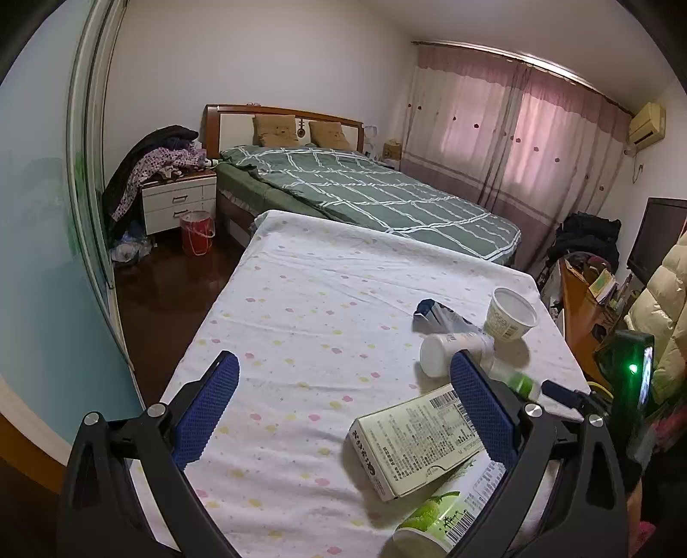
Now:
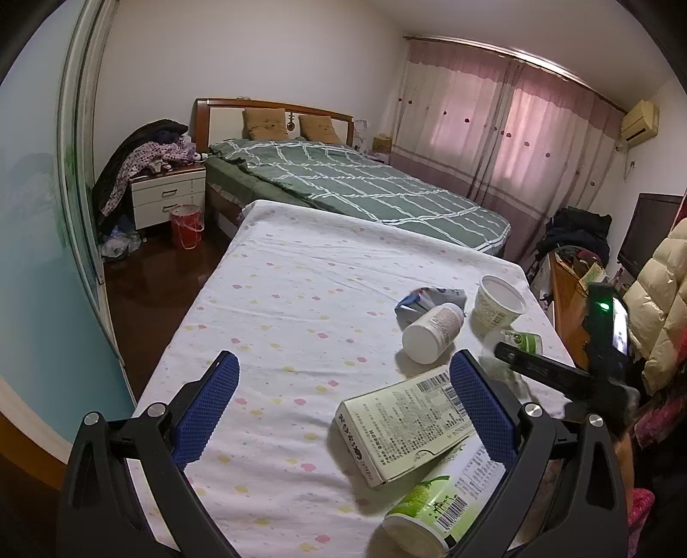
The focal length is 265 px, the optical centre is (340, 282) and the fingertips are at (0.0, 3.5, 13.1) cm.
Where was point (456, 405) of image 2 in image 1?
[468, 421]
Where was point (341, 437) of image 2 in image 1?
[355, 453]
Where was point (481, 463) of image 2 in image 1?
[490, 479]
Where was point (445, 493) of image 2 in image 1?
[455, 508]
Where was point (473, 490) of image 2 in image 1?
[482, 505]
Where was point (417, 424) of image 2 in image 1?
[430, 441]
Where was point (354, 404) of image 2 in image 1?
[368, 422]
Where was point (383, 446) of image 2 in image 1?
[396, 463]
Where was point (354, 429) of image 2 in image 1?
[368, 445]
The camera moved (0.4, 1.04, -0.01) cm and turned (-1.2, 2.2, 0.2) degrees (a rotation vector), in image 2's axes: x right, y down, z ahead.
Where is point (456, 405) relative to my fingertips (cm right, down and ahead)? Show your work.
Same point in image 1: (468, 421)
Lens distortion: too large to triangulate
Depth by eye ≈ 20.0 cm
Right of the camera ≈ 10.3 cm
Down from the camera ≈ 10.9 cm
Offset = (right, down, depth) − fingertips = (10.3, 10.9, 20.0) − (0.0, 3.5, 13.1) = (10.3, 7.4, 6.9) cm
Between the fingers? no
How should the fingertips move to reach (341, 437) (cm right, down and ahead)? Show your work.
Same point in image 1: (355, 453)
Lens distortion: too large to triangulate
Depth by eye ≈ 19.0 cm
Right of the camera ≈ 0.1 cm
Down from the camera ≈ 12.6 cm
Offset = (right, down, depth) − fingertips = (0.1, 12.6, 19.0) − (0.0, 3.5, 13.1) = (0.1, 9.1, 5.9) cm
Between the fingers? no
